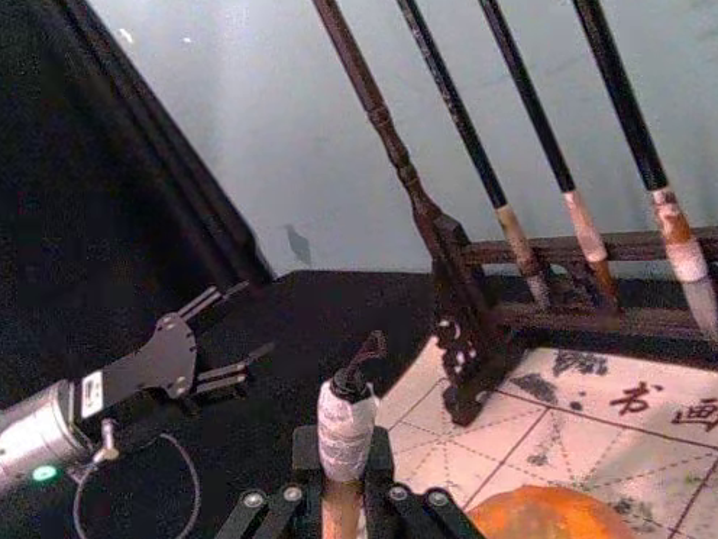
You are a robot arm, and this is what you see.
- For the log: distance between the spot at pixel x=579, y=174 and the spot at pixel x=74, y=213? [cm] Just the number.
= 74.5
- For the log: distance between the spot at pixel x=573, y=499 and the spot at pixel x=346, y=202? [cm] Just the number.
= 46.9
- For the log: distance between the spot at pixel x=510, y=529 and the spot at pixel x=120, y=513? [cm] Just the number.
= 43.5
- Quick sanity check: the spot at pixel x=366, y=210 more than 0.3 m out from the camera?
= yes
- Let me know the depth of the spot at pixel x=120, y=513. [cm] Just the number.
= 55.5
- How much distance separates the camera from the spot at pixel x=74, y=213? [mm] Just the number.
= 859
